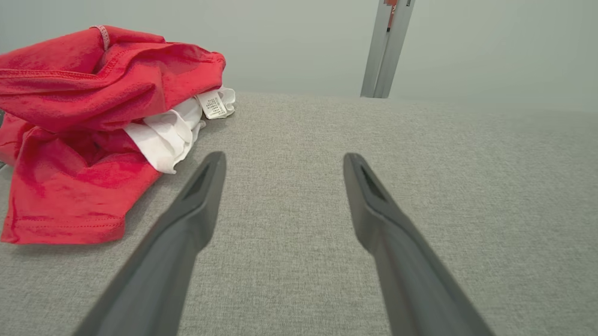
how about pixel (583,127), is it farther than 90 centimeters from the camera no
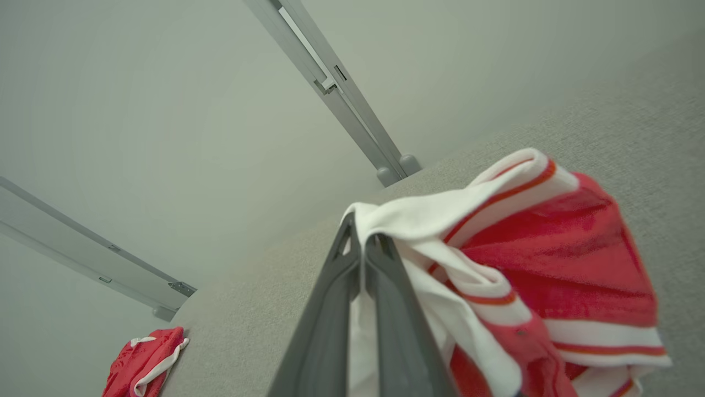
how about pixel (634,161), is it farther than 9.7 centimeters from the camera yes
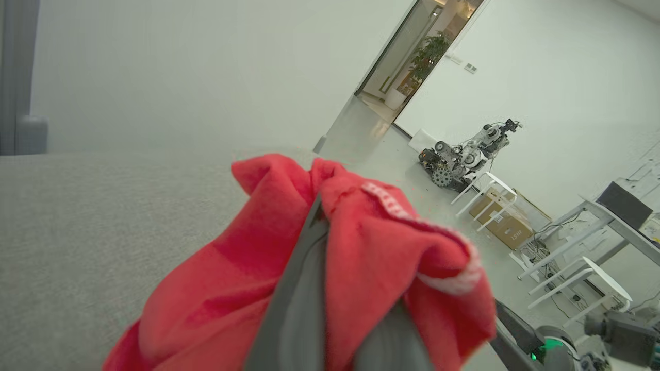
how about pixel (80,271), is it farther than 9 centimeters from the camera yes
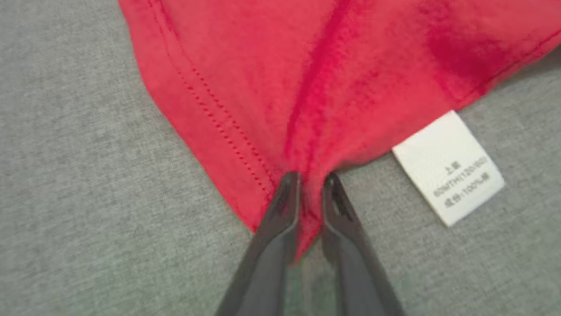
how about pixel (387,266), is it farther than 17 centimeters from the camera no
